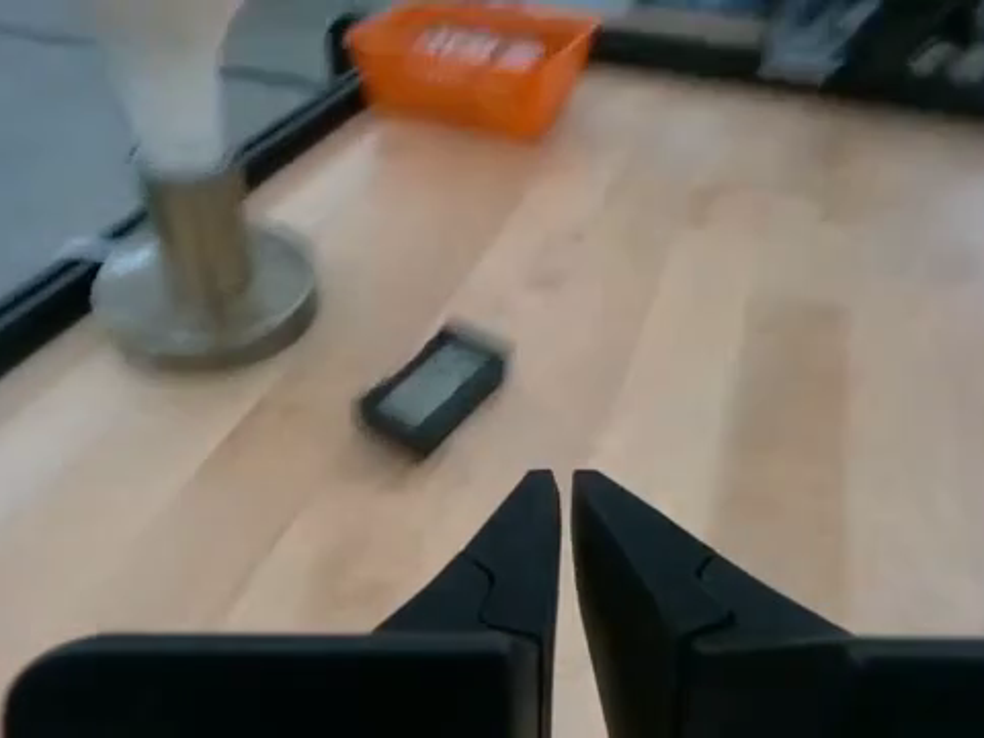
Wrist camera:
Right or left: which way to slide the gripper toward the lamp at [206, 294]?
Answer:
left
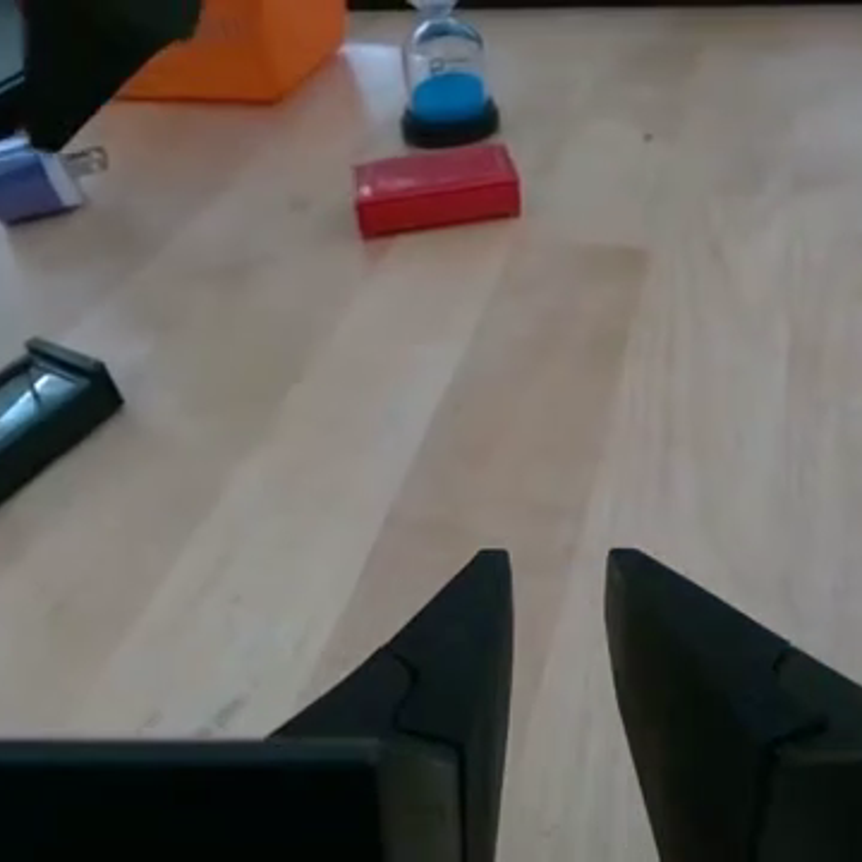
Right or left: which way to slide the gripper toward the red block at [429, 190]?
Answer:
left
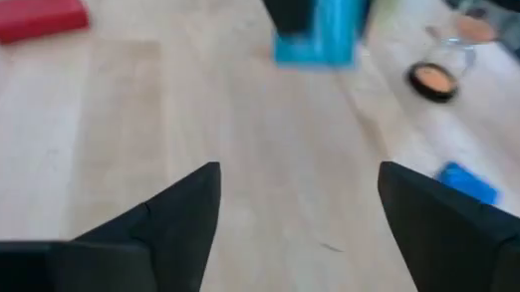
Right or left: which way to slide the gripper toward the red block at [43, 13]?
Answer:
left
